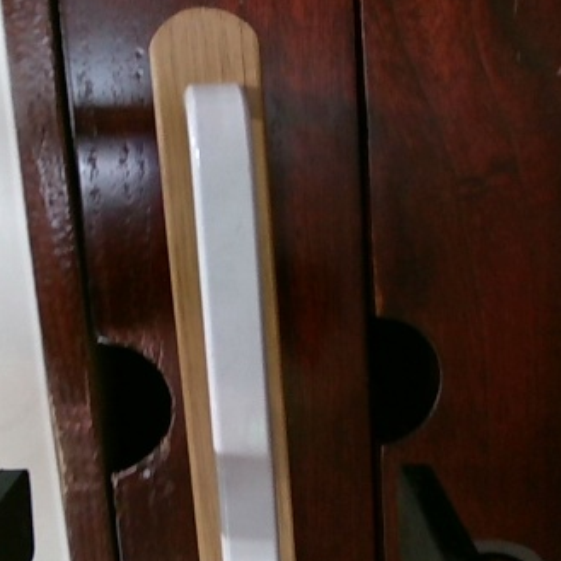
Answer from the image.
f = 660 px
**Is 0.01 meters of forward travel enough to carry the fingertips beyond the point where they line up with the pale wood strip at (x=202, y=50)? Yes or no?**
no

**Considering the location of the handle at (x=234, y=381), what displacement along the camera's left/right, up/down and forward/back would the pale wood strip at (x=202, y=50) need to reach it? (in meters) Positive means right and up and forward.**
+0.009, -0.084, -0.012

